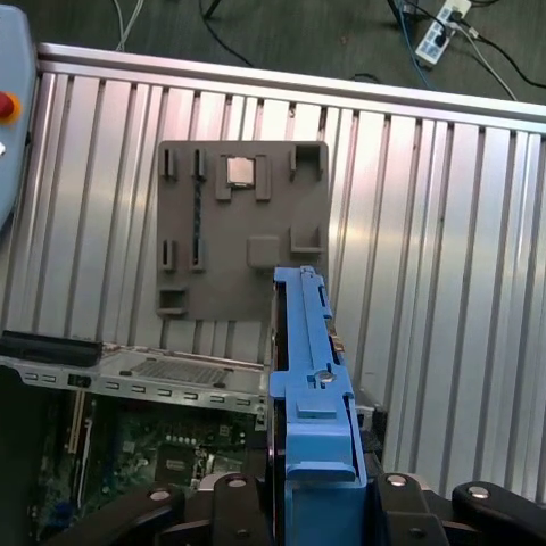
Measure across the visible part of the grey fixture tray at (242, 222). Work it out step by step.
Real span ≈ 21.8 cm
Opposite edges: (242, 321), (244, 141)
Span in pixels = √((244 − 242)² + (321 − 141)²) = 180 px
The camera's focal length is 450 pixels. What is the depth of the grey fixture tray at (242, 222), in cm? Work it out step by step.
Distance = focal length × real span ÷ span in pixels = 450 × 21.8 ÷ 180 = 54.5 cm
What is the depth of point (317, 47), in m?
1.43
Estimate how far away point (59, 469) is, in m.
0.52
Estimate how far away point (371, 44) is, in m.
1.43
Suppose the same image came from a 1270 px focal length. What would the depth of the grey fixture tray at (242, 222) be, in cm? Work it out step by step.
Distance = focal length × real span ÷ span in pixels = 1270 × 21.8 ÷ 180 = 153.8 cm
